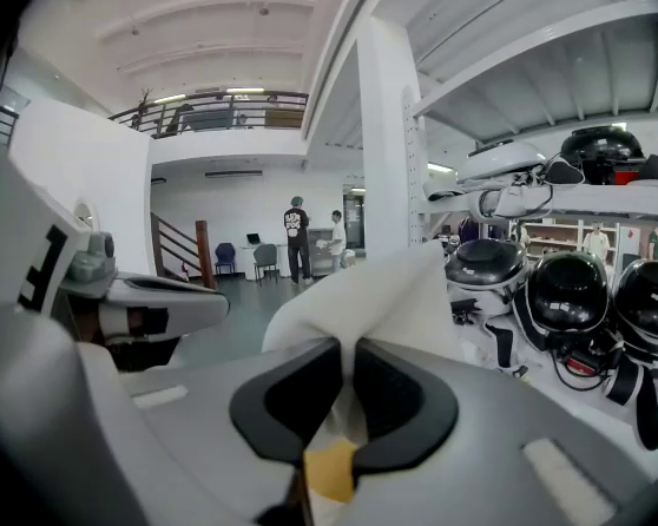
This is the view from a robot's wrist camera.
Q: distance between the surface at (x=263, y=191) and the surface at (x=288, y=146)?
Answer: The distance from the surface at (x=263, y=191) to the surface at (x=288, y=146) is 1.36 m.
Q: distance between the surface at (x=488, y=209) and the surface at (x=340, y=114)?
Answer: The distance from the surface at (x=488, y=209) to the surface at (x=340, y=114) is 1.97 m.
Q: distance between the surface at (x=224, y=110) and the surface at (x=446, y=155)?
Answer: The distance from the surface at (x=224, y=110) to the surface at (x=446, y=155) is 4.09 m.
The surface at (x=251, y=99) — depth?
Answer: From the lens, the surface at (x=251, y=99) is about 2.38 m away.
